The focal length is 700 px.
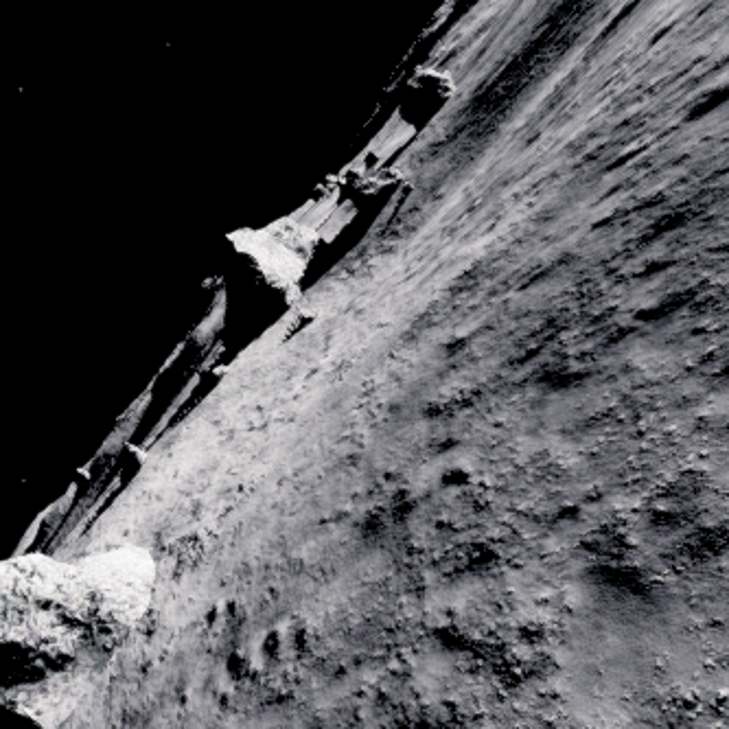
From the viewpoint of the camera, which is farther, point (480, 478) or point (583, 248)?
point (583, 248)

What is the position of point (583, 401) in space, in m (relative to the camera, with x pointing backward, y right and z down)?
(-9.24, 2.87, 0.52)

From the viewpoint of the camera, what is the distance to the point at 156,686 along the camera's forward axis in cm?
1482

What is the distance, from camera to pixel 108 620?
63.4 feet

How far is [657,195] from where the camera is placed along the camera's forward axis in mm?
11667

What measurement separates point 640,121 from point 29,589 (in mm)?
18827

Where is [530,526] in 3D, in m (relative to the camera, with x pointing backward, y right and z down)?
(-8.30, 1.99, 1.97)

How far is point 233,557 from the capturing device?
17.3 m

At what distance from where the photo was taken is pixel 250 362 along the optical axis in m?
48.6

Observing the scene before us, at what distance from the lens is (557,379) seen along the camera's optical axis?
10.2 m

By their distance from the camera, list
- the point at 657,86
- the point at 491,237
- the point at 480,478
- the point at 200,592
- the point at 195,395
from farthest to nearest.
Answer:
the point at 195,395 > the point at 491,237 > the point at 200,592 > the point at 657,86 > the point at 480,478

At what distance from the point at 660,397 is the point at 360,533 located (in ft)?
19.9

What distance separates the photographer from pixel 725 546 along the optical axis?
5.88m

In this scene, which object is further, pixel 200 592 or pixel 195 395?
pixel 195 395

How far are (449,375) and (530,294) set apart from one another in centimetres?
220

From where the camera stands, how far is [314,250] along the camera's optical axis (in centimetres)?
6155

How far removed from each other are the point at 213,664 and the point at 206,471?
1648 centimetres

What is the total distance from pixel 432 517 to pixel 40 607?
1335 cm

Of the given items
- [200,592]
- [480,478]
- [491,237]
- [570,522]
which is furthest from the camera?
[491,237]

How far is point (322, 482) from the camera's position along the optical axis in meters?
16.0

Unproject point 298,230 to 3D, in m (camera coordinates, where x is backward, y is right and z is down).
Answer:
(-61.54, -5.74, -11.28)

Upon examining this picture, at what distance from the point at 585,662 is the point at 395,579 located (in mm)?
4212

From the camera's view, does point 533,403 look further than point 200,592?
No
